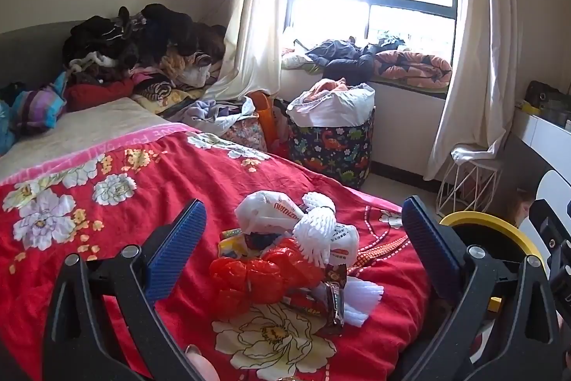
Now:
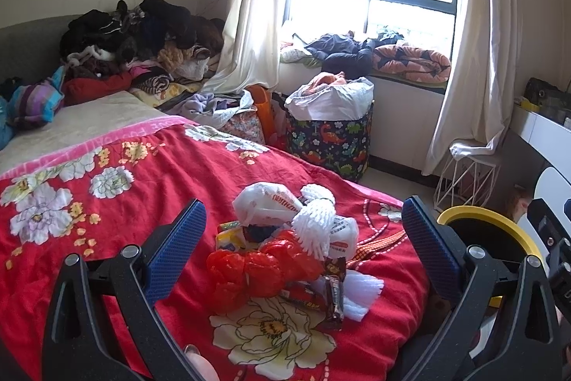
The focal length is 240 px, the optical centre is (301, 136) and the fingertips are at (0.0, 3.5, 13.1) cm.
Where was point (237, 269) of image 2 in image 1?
[239, 276]
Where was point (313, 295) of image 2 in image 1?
[314, 301]
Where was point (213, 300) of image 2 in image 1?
[216, 306]
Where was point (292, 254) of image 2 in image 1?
[293, 261]
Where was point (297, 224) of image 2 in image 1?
[298, 233]
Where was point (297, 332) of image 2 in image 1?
[298, 337]
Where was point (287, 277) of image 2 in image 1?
[288, 284]
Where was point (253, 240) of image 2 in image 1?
[254, 248]
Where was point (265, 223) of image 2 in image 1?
[266, 231]
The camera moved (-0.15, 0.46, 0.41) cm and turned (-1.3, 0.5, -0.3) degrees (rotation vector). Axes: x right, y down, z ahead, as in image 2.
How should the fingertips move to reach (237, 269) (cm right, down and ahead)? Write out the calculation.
In image 1: (239, 276)
Lens distortion: too large to triangulate
Depth by eye ≈ 20.1 cm
Right of the camera ≈ -6.2 cm
Down from the camera ≈ 12.9 cm
Offset = (right, down, depth) - fingertips = (-6.2, 12.9, 20.1) - (0.0, 3.5, 13.1) = (-6.2, 9.4, 7.0) cm
Between the fingers? no
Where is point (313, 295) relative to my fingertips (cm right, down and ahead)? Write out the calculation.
In image 1: (314, 301)
Lens distortion: too large to triangulate
Depth by eye ≈ 21.7 cm
Right of the camera ≈ 1.3 cm
Down from the camera ≈ 17.0 cm
Offset = (right, down, depth) - fingertips = (1.3, 17.0, 21.7) - (0.0, 3.5, 13.1) = (1.3, 13.5, 8.6) cm
Between the fingers? no
